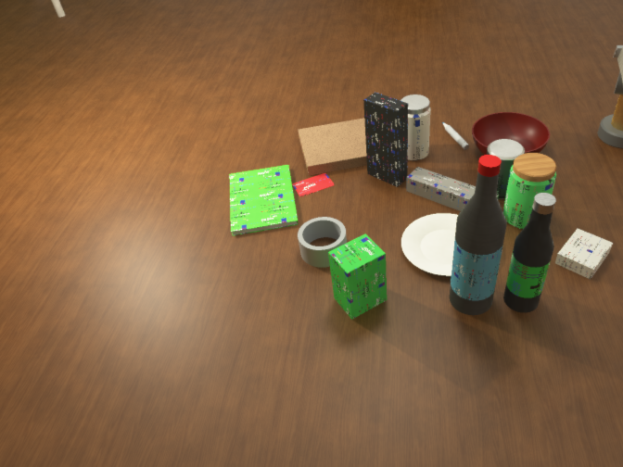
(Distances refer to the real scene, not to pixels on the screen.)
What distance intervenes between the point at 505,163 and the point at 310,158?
44.9 cm

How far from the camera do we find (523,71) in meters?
1.514

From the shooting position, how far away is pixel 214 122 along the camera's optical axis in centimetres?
148.6

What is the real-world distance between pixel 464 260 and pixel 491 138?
1.805ft

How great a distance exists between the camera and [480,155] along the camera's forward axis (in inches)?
48.93

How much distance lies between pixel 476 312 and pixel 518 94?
79.2 cm

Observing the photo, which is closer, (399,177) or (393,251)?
(393,251)

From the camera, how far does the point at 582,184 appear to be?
112.4 centimetres

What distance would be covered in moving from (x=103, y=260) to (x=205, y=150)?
41.0cm

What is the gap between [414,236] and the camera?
1.052m

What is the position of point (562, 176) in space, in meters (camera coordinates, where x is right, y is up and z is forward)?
(0.559, 0.127, 1.152)

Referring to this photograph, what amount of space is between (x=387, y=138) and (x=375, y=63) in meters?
0.625

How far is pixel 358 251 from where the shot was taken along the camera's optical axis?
88.4 cm

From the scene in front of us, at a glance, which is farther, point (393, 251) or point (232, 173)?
point (232, 173)

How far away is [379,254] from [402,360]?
0.585ft

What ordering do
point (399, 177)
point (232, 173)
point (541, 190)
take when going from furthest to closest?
point (232, 173), point (399, 177), point (541, 190)

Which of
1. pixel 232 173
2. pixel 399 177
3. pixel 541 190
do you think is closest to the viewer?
pixel 541 190

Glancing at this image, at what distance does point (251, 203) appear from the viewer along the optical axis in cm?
118.5

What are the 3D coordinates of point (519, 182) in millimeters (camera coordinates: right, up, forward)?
(392, 97, 978)

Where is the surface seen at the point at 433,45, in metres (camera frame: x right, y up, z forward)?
(0.396, 0.609, 1.699)

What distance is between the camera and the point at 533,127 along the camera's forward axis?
1232mm

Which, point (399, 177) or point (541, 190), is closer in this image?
point (541, 190)

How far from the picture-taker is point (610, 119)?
1233 millimetres
